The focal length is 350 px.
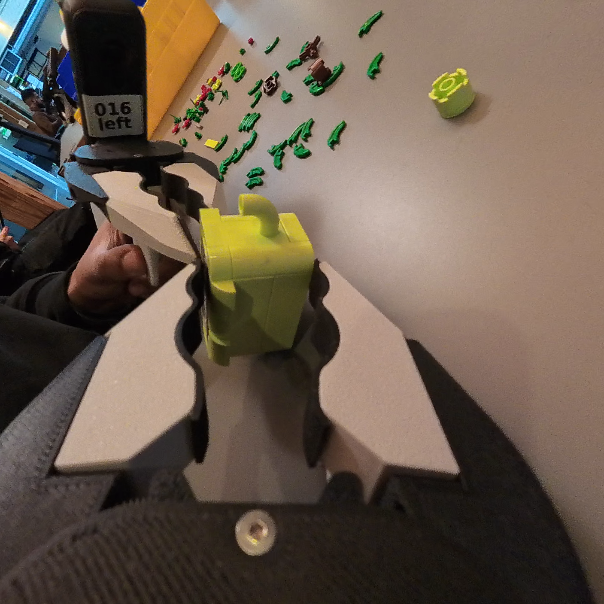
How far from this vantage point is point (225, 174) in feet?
1.021

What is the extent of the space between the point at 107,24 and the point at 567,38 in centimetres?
22.9

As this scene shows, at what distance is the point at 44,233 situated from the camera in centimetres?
107.2

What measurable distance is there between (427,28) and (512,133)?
110 millimetres

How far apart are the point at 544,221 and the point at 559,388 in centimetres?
5.7

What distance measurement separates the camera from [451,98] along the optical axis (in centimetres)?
16.5

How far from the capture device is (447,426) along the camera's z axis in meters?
0.074

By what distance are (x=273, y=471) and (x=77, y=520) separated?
0.380ft

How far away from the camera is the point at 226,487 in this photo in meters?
0.170

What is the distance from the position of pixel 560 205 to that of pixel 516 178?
0.066 feet

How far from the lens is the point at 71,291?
10.35 inches

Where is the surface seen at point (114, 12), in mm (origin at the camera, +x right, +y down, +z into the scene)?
(-110, -167, 183)

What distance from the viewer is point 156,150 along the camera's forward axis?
22.8 cm

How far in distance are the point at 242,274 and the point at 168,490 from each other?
80 mm

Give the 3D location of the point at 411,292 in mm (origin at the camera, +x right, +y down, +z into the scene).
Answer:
(43, -4, 151)

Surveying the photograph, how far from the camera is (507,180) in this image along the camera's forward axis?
14.5cm

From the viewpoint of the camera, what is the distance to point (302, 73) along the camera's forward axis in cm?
29.2

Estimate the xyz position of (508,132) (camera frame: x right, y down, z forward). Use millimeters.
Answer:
(82, -70, 153)
